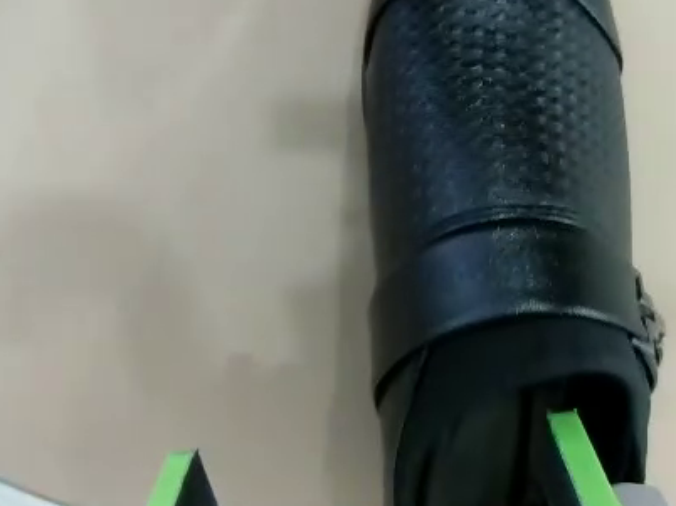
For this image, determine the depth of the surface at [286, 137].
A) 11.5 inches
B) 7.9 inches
B
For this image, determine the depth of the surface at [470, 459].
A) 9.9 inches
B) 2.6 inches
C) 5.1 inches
C
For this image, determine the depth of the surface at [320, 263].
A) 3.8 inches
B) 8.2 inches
B
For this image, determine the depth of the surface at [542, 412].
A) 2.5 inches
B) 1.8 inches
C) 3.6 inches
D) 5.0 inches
D
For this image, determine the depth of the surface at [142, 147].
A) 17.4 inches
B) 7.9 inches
B
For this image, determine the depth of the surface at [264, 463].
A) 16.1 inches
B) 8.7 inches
B
